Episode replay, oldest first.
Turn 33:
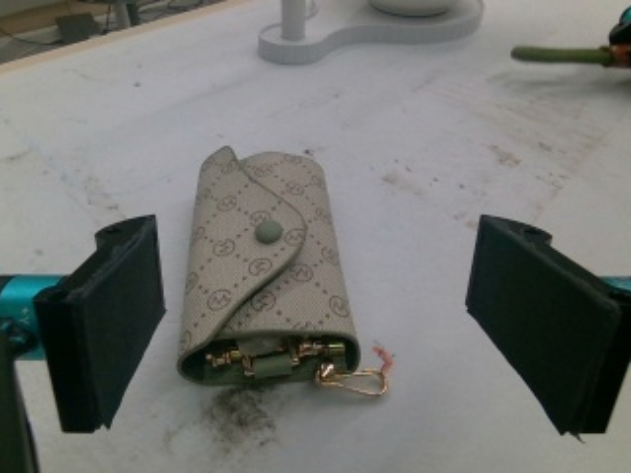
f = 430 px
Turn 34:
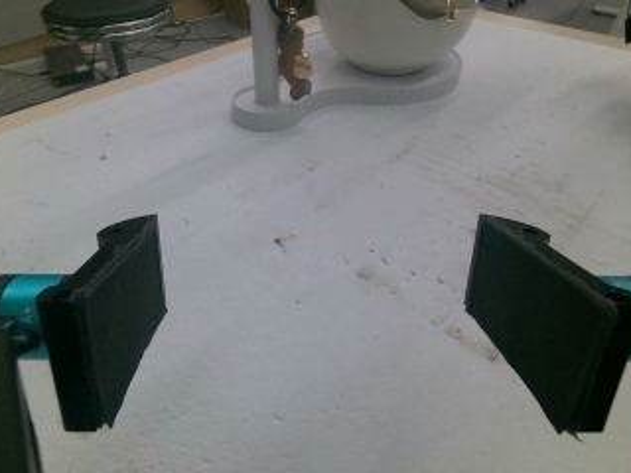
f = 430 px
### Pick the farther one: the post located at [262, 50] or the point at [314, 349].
post located at [262, 50]

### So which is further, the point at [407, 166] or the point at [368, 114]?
point at [368, 114]

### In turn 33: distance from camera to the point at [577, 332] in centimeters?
7.7

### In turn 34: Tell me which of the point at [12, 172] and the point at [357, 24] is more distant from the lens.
point at [357, 24]

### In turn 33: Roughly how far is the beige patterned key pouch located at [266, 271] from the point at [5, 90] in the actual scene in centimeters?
29.1

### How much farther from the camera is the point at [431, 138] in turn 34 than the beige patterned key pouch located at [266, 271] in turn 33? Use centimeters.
18.8

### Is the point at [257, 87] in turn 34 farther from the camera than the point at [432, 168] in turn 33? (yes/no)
Yes

